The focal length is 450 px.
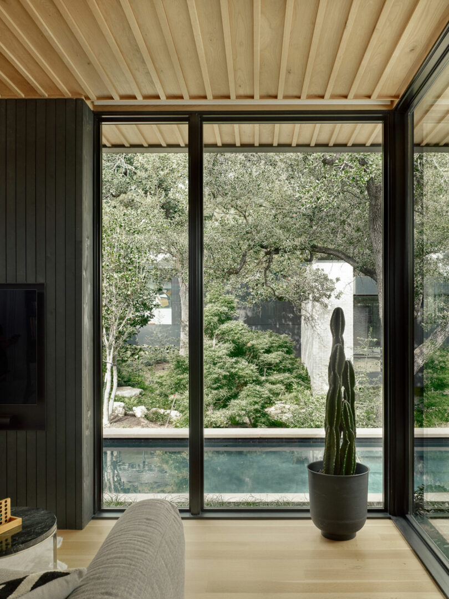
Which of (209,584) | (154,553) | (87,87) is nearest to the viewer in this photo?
(154,553)

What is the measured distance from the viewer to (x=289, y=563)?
7.99 ft

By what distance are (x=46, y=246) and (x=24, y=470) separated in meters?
1.45

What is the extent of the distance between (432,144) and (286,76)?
36.9 inches

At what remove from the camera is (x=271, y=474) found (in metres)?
3.08

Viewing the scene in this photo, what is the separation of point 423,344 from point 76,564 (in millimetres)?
2277

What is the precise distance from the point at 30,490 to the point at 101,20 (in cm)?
274

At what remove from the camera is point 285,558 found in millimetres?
2486

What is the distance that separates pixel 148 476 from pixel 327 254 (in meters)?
1.96

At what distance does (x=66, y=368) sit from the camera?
2.93m

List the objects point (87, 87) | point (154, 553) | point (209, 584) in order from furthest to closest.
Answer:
point (87, 87)
point (209, 584)
point (154, 553)

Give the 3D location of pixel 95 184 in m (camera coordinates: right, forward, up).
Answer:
(-0.90, 3.18, 0.81)

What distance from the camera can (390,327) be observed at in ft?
10.1

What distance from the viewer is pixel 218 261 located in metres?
3.16

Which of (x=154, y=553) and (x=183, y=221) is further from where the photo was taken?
(x=183, y=221)

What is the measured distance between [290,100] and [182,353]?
6.07ft

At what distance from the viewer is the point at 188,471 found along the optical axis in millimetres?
3105

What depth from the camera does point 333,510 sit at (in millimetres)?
2664

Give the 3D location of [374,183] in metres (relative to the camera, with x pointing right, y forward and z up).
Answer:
(1.05, 3.16, 0.81)

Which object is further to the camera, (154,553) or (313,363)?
(313,363)

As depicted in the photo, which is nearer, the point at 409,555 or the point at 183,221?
the point at 409,555

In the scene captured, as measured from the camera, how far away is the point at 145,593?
94 centimetres

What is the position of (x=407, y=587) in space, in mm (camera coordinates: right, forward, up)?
(898, 2225, -1410)
